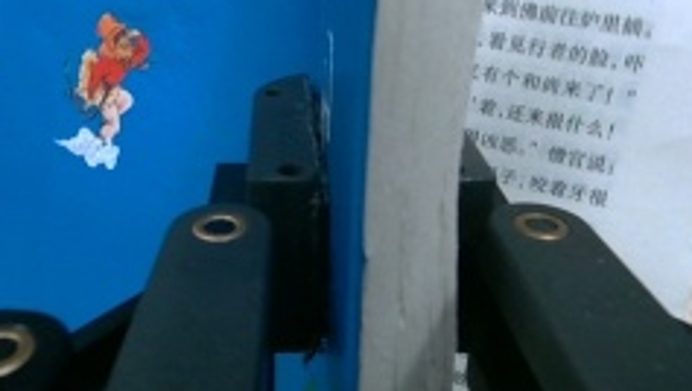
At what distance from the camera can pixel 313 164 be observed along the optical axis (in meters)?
0.086

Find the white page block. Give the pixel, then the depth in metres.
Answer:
[427,88], 0.064 metres

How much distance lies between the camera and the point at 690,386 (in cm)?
5.7

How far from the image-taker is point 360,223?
2.74 inches

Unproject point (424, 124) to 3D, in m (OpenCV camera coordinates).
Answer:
(0.008, -0.007, 0.066)

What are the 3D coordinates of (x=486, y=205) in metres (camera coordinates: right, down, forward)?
(0.018, 0.001, 0.085)

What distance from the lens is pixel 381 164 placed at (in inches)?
2.63

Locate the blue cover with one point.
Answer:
[150,59]

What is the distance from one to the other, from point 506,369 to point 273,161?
0.040 m

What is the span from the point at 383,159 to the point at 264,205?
0.024 meters

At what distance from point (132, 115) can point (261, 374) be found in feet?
0.349

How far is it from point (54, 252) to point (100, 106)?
4.1cm

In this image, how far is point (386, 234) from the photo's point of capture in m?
0.069

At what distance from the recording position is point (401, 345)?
0.073 meters

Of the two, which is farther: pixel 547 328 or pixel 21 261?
pixel 21 261

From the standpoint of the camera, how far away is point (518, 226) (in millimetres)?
82

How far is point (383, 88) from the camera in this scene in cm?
6.4
